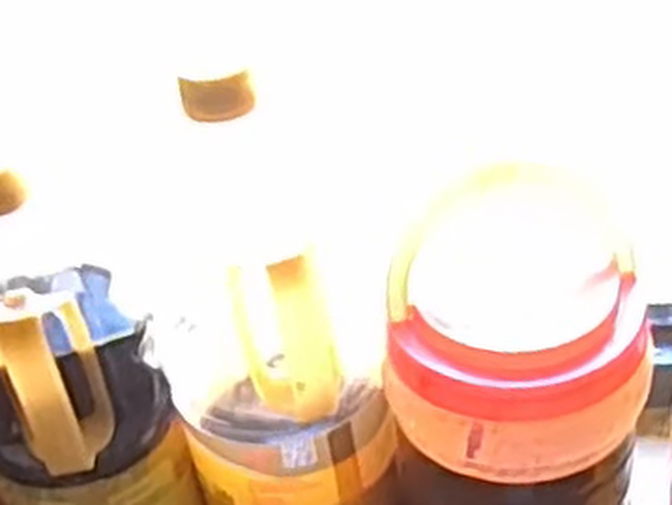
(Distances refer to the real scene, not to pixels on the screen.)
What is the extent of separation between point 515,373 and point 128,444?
199 mm

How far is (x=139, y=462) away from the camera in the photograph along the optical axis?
565 mm

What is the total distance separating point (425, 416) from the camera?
0.504 meters

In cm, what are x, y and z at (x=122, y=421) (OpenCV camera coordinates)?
(-10.3, 8.3, 55.4)

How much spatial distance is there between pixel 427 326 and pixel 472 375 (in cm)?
3.0

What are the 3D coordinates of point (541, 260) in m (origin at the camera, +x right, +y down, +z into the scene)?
(0.103, 0.004, 0.557)

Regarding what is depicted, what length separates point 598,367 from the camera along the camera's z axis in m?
0.487

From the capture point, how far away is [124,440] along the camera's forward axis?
55.6 cm

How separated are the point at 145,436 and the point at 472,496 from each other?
0.540ft

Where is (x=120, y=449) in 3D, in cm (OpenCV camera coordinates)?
(-10.5, 9.7, 55.6)

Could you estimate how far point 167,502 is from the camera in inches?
23.11

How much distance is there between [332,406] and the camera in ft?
1.743

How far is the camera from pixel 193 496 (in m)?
0.605

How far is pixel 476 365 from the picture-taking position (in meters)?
0.482

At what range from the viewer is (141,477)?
0.567 metres
